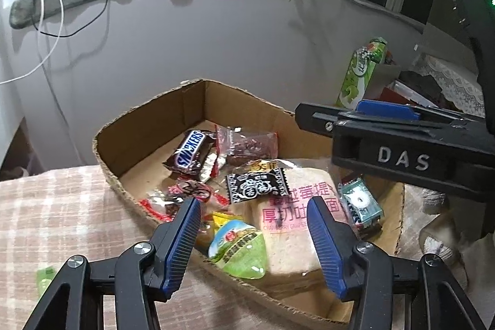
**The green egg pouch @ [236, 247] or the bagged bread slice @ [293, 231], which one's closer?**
The green egg pouch.

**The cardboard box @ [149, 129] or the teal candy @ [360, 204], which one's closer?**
The teal candy.

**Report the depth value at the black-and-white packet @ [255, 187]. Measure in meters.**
0.190 m.

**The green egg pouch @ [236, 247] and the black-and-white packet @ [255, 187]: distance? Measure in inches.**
2.2 in.

